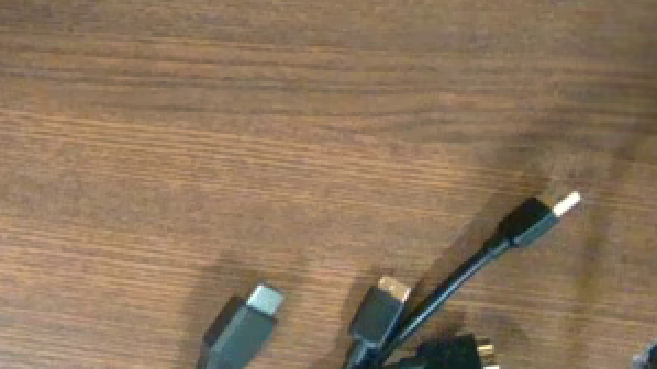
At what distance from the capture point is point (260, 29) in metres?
0.298

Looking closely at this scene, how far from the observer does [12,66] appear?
292mm

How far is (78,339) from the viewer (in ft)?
0.914

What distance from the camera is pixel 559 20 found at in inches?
11.89

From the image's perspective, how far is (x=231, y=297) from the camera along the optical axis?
10.98 inches

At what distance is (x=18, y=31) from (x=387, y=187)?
169 millimetres

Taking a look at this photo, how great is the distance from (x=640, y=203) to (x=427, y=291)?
0.094 meters

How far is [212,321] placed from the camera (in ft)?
0.923

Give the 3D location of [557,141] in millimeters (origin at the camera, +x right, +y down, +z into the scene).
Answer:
(94, -18, 295)

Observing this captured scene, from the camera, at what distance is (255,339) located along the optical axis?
0.886 ft

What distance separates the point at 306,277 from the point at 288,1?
116 millimetres

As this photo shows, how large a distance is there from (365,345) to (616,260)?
105 millimetres

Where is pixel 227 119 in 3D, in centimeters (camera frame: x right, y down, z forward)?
(-4.2, -2.7, 29.2)

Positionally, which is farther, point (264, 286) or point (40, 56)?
point (40, 56)

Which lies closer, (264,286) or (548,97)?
(264,286)

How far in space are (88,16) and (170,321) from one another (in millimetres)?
132

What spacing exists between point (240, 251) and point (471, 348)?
0.095 m

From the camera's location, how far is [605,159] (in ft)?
0.966

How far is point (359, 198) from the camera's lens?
289 millimetres

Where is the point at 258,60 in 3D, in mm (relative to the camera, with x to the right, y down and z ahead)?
(-30, -52, 296)
